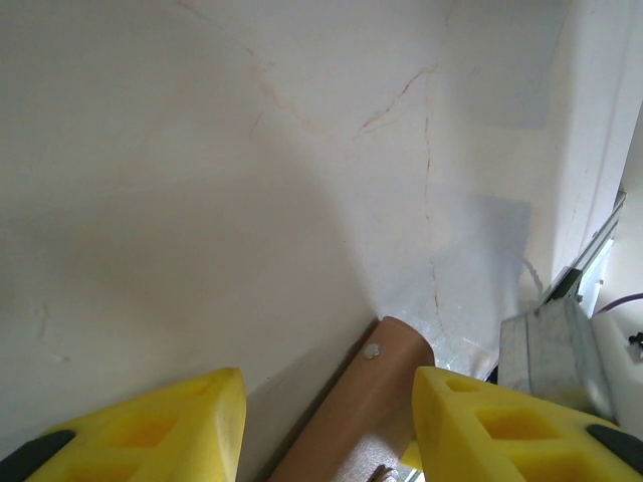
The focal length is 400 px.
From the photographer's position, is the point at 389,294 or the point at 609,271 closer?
the point at 389,294

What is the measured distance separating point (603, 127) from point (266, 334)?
376mm

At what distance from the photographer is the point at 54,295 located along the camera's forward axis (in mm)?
73

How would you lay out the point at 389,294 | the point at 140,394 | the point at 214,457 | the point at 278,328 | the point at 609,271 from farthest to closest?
the point at 609,271
the point at 389,294
the point at 278,328
the point at 140,394
the point at 214,457

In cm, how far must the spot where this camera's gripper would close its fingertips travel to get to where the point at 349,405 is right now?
4.8

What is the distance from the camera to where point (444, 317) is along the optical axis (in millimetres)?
209

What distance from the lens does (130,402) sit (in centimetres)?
7.4

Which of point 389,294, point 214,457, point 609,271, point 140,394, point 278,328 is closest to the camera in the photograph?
point 214,457

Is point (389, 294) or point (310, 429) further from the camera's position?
point (389, 294)

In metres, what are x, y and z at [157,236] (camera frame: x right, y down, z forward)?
(-0.035, -0.001, 0.084)

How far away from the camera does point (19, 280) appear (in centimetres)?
6.9

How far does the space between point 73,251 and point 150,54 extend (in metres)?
0.040

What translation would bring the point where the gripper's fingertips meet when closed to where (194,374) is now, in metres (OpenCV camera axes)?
(-0.035, 0.000, 0.008)

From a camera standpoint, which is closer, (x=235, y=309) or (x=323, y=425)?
(x=235, y=309)

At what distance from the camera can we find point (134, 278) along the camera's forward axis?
0.083 m

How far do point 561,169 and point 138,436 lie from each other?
31.4 centimetres

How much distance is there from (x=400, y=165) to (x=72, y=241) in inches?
4.11

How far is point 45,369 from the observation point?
76mm

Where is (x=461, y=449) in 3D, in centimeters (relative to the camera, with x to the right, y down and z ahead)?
(2.2, 3.4, 6.3)

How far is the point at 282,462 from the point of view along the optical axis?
0.440 feet

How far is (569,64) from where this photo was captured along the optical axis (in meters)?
0.238

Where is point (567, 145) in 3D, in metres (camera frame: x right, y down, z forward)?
(0.177, -0.069, 0.283)

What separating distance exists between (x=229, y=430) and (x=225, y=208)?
0.160 ft

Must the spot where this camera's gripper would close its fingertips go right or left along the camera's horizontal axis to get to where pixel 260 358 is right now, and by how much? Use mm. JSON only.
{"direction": "left", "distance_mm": 20}

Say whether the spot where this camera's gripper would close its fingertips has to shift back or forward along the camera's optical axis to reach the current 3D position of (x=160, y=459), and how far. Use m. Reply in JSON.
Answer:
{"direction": "back", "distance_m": 0.037}

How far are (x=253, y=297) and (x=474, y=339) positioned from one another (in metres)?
0.196

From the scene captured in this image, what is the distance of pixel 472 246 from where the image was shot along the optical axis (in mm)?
210
